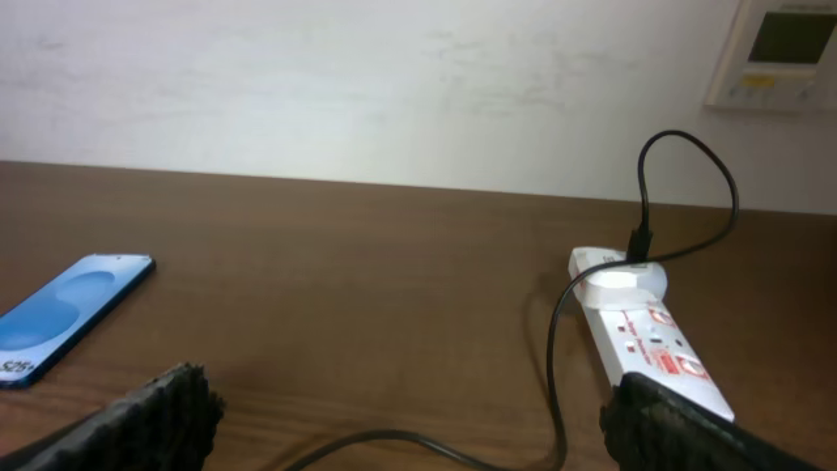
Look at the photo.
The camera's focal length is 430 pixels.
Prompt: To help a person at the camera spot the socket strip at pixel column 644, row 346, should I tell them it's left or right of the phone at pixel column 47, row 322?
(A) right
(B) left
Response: A

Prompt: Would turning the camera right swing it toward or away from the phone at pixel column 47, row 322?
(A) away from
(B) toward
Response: A

